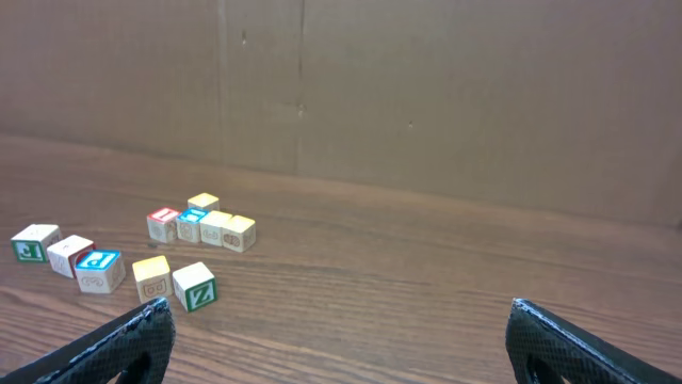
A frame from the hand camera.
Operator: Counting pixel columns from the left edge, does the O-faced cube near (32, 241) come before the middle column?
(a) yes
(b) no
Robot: a
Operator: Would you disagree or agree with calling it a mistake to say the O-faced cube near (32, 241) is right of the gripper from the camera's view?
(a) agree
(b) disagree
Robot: a
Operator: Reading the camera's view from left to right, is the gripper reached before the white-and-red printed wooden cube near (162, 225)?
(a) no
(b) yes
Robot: a
